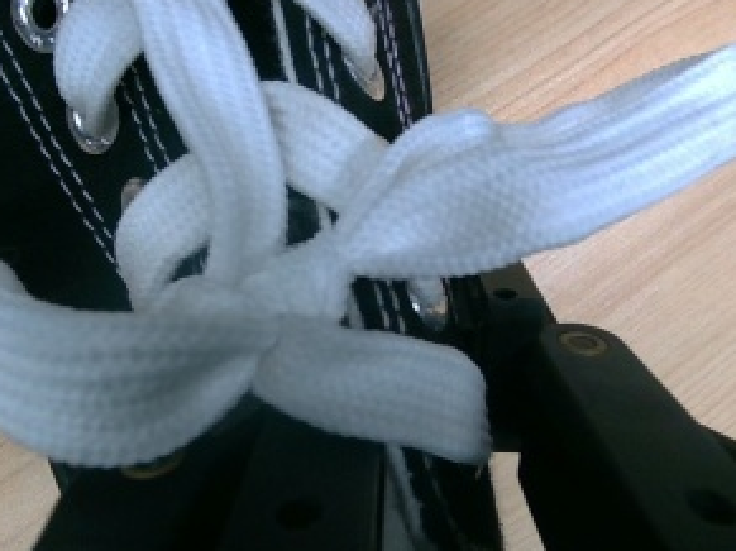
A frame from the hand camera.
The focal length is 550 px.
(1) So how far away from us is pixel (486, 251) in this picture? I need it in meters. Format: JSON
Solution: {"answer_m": 0.062}
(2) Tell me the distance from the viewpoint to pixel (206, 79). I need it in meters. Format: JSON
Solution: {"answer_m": 0.067}
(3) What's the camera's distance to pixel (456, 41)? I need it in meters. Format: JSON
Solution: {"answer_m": 0.126}
